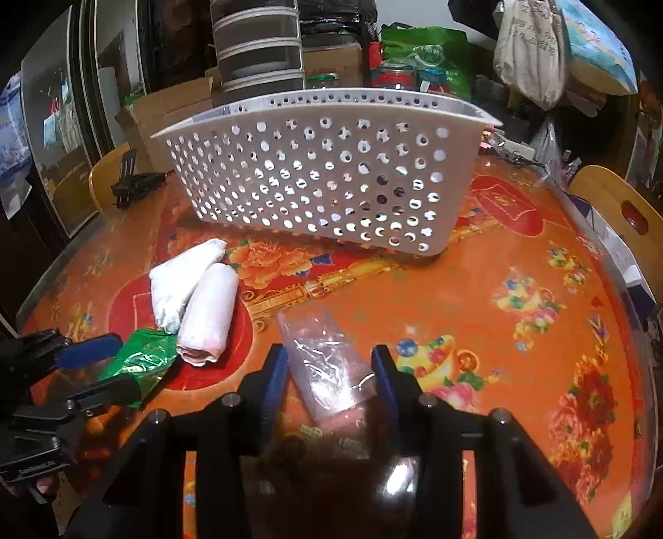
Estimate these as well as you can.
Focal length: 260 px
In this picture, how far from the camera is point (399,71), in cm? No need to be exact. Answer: 42
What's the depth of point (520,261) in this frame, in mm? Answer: 198
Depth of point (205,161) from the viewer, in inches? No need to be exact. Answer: 7
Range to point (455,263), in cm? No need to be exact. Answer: 20
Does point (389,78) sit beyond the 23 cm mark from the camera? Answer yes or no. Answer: Yes.
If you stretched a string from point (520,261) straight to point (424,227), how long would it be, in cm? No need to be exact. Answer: 12
